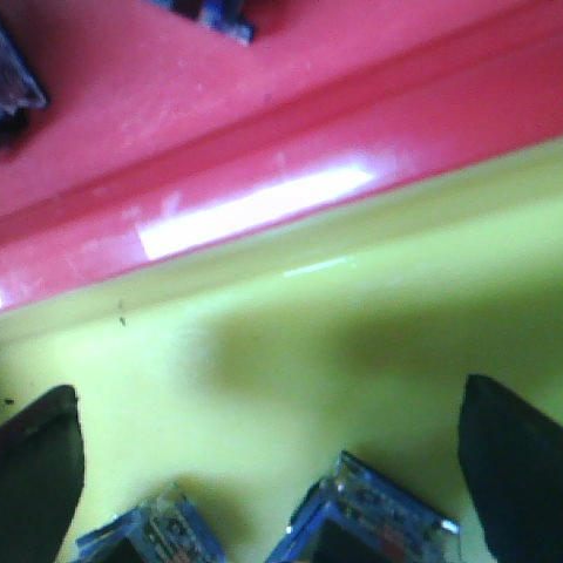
How far off is the red tray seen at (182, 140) from whoever took this picture? Roughly is fine. Tell me briefly.

Around 0.14 meters.

can u tell if the red tray is left or right of gripper
Tell me briefly.

Should be left.

In the wrist camera image, does the gripper need to move up or down to point straight at the red tray? Tell me briefly.

Up in the wrist-cam view.

